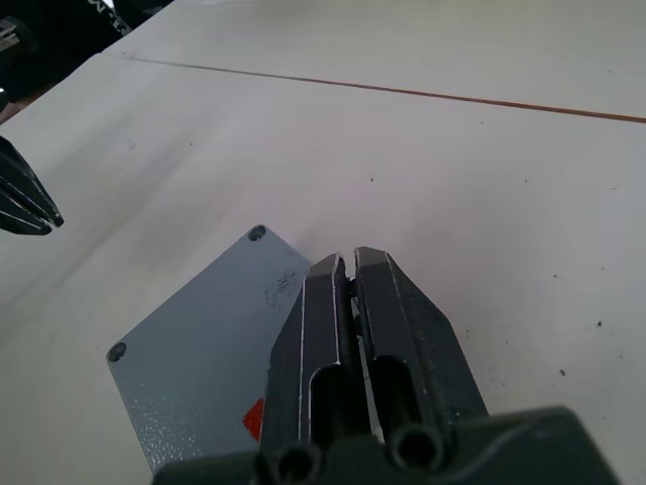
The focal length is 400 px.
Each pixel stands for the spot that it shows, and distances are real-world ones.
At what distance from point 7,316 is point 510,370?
259 mm

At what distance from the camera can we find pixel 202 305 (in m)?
0.124

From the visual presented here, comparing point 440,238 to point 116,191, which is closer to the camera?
point 440,238

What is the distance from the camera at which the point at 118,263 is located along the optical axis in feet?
0.750

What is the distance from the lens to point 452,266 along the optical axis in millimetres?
174

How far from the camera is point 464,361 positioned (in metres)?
0.064

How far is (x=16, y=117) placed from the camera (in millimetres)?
405

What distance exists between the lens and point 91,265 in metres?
0.232

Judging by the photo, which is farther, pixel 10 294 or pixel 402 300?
pixel 10 294

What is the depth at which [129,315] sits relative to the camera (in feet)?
0.663

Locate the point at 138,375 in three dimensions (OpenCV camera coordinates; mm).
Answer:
(-54, 40, 114)

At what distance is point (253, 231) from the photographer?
0.469ft

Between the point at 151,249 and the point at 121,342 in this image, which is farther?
the point at 151,249

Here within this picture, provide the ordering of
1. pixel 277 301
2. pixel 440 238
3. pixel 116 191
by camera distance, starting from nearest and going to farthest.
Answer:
pixel 277 301 < pixel 440 238 < pixel 116 191

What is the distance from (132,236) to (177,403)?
6.39 inches

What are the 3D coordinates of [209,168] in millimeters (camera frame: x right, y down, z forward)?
(-79, -48, 269)

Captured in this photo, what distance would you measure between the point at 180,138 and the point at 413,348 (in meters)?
0.287

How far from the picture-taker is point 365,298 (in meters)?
0.075

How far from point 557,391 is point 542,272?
4.9 centimetres

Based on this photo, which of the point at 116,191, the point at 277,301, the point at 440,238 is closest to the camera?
the point at 277,301

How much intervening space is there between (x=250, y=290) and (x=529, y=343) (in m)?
0.105

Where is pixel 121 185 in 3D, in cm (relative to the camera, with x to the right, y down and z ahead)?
(-14.6, -3.9, 28.0)

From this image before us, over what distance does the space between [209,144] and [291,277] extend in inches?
7.75
